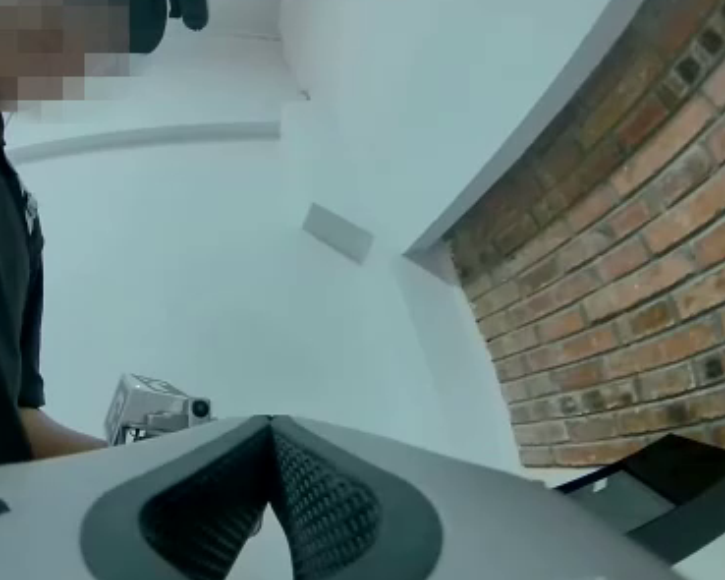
Now determine: pixel (112, 384) or pixel (266, 89), which is farther from the camera? pixel (266, 89)
How far is pixel (112, 384) to pixel (472, 36)? 46.1in
Estimate depth: pixel (303, 236). 38.6in
Please report the distance between the lens and pixel (472, 36). 20.4in
From this vantage point, how far off is pixel (120, 321)? 24.7in
How far from pixel (319, 71) is pixel (120, 321)? 50.7in
Let me know the depth of pixel (319, 71). 44.7in
Next, the distance between pixel (164, 56) and pixel (303, 236). 54.3in
